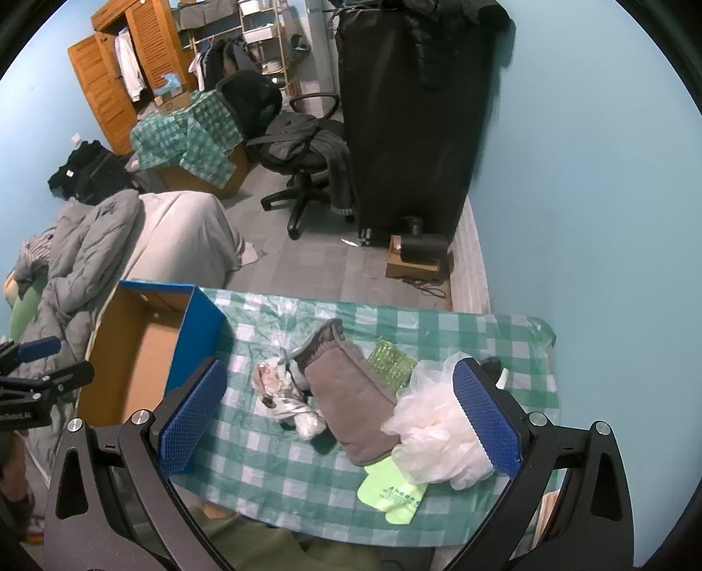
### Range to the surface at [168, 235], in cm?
93.0 cm

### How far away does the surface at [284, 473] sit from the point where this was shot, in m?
0.311 m

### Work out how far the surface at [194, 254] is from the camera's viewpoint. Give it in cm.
101.4 cm

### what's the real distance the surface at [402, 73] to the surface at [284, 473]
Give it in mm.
914 mm

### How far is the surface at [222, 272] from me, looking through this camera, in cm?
125.7 cm

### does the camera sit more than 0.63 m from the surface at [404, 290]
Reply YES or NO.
YES

